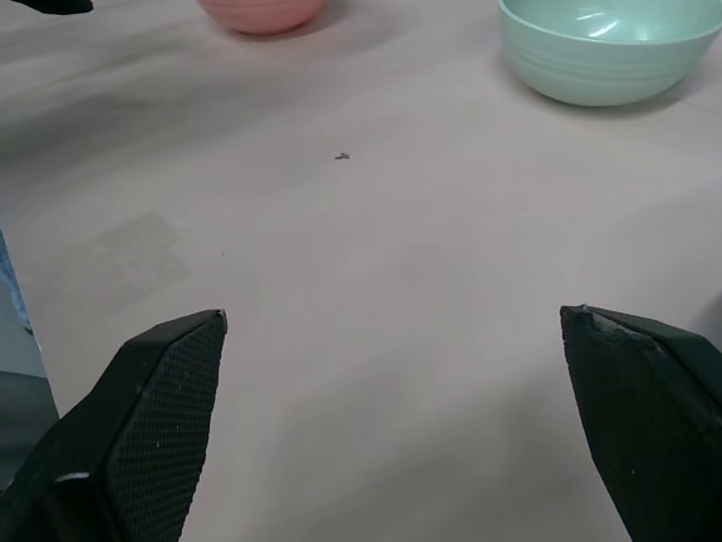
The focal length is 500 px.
For this image, determine the depth of pixel 236,129. (Unit: millimetres) Roughly is fine.
Answer:
313
Is pixel 132,409 or is pixel 644,4 the farther one from the camera?
Answer:
pixel 644,4
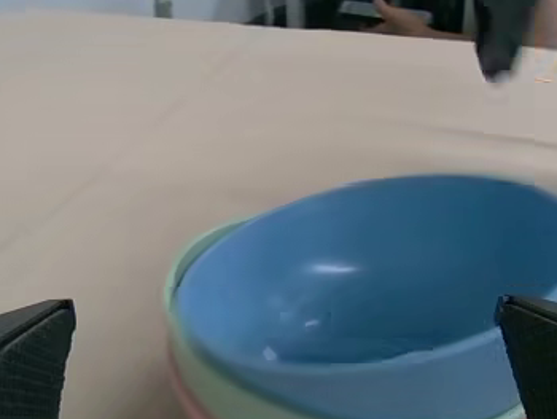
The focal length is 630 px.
For this image, determine the depth of pixel 554,58. (Unit: millimetres) Roughly is fine.
Answer:
741
Is pixel 16,376 or is pixel 468,161 the farther one from the camera?
Answer:
pixel 468,161
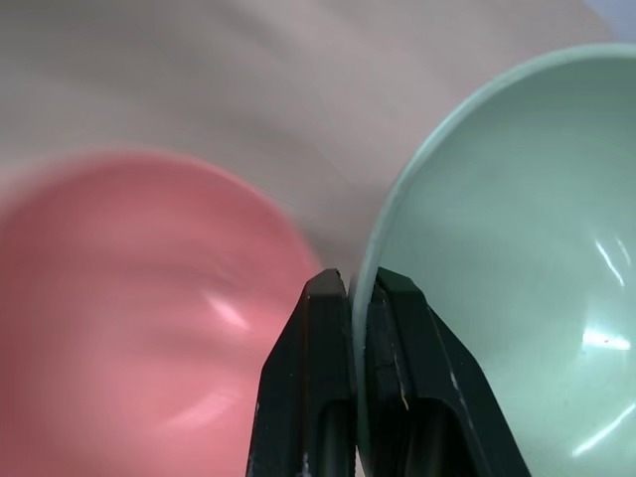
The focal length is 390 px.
For this image, determine the depth of pixel 366,377. (Unit: millimetres) Roughly is fine.
Answer:
69
Is pixel 595,404 or is pixel 296,375 the farther one from the camera?
Answer:
pixel 595,404
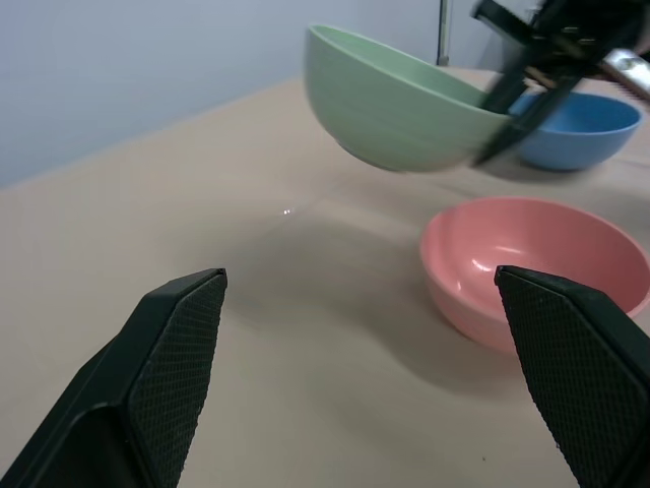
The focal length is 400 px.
For this image, determine the depth of pixel 313,38. (Unit: millimetres) Roughly is fine.
Answer:
220
Is pixel 636,430 or is pixel 583,54 the farther one from the camera?
Answer:
pixel 583,54
